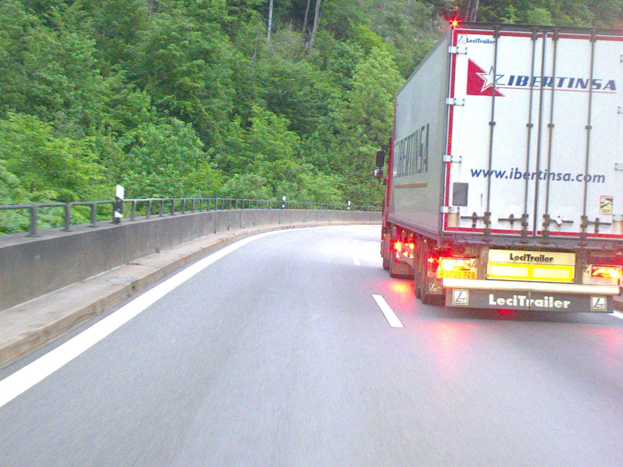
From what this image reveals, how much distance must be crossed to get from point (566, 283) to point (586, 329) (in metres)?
0.80

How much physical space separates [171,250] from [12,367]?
1880 centimetres

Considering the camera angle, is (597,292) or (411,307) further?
(411,307)

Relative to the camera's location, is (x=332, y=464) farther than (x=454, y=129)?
No

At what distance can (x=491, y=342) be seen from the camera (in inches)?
663

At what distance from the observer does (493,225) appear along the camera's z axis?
60.9ft

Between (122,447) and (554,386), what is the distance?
485 cm

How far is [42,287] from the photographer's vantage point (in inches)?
680

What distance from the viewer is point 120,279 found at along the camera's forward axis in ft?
73.4

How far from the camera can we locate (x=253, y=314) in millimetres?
19410

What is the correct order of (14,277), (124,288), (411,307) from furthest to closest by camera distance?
(411,307) → (124,288) → (14,277)

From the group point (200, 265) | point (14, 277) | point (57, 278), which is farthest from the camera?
point (200, 265)

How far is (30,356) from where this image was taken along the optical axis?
43.4ft

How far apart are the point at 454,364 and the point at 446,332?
373 centimetres

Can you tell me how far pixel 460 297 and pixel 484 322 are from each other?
186cm

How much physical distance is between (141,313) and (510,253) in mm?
6277

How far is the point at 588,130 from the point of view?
1858 cm

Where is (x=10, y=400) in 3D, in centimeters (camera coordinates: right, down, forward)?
(-224, 123, 1096)

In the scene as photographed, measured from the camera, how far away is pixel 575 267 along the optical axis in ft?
61.5

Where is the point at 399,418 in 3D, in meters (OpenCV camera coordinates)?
(0.63, 1.33, 10.60)

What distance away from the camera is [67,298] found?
1828cm

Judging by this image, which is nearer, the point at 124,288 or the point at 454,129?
the point at 454,129

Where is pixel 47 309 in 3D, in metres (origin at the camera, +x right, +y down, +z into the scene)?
(-2.98, 0.85, 16.61)
